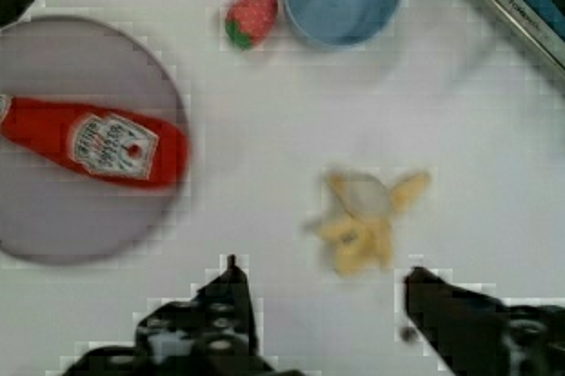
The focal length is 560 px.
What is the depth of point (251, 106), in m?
0.568
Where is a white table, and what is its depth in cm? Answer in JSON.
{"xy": [100, 333], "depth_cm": 56.1}
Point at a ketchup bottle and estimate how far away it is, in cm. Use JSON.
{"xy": [80, 144], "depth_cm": 53.0}
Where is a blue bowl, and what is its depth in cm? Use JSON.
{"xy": [344, 6], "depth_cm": 56.0}
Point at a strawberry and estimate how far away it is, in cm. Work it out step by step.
Pixel: (249, 20)
Endpoints: (237, 2), (267, 33)
Size in the image = sqrt((267 - 237)**2 + (33 - 2)**2) = 43 px
True size ~ 4.3 cm
Depth = focal length * true size / size in the image = 560 * 4.3 / 43 = 56.0 cm
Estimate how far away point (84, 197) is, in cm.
56.3
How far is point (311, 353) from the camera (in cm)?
55.9
